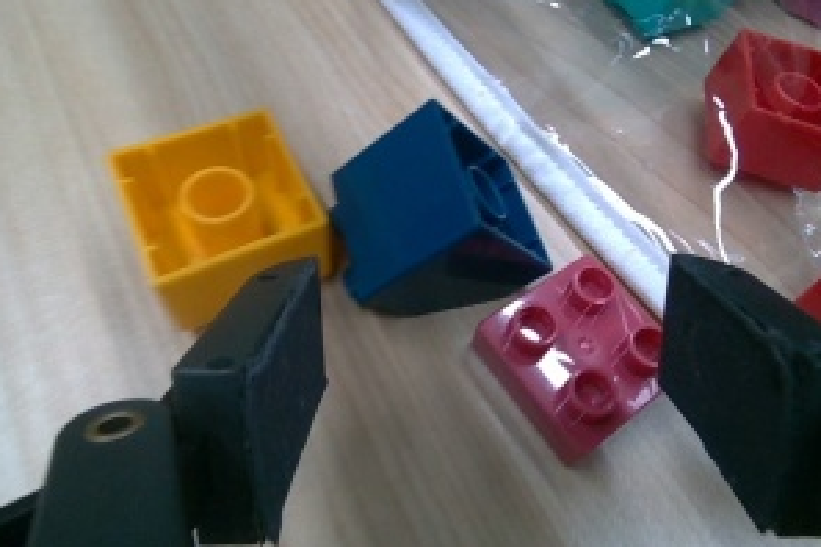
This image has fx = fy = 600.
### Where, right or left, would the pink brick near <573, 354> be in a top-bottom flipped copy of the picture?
right

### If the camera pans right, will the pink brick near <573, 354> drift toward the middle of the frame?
yes

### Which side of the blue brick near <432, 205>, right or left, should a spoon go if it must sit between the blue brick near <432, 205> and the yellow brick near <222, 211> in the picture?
left

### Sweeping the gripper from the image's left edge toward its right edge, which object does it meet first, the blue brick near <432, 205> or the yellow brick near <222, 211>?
the yellow brick

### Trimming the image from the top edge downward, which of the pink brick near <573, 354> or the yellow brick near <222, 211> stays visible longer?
the pink brick

